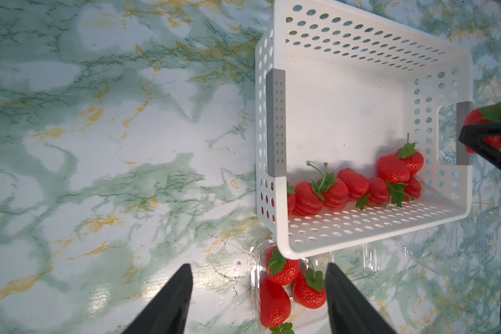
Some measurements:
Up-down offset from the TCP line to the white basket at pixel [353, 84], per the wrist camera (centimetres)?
Up by 4.3 centimeters.

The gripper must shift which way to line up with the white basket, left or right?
Right.

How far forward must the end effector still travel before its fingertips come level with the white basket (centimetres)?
25.4 centimeters.

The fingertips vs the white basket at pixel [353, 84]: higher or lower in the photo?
Lower.

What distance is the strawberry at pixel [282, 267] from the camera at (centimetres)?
22.7 centimeters.

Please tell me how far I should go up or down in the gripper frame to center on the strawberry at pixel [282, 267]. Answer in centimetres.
Down by 11.5 centimeters.

